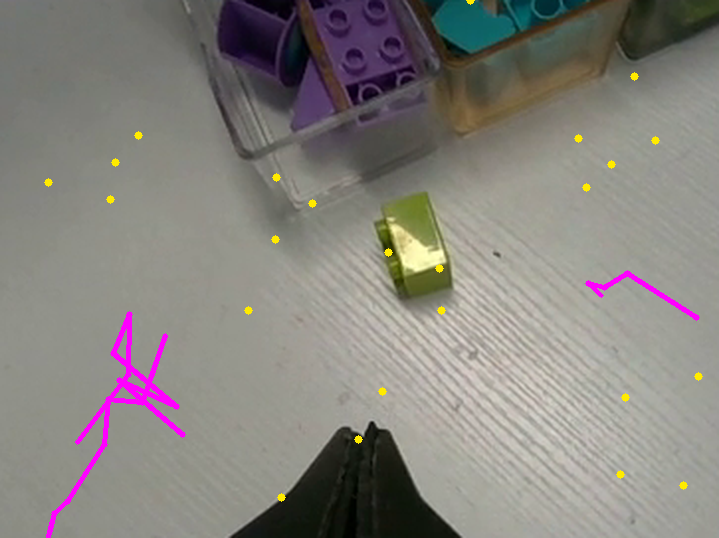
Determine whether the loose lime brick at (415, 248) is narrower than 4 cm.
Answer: yes
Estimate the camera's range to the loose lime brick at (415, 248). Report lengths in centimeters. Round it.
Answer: About 30 cm.
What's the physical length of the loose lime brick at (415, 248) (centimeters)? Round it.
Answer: 4 cm end to end.
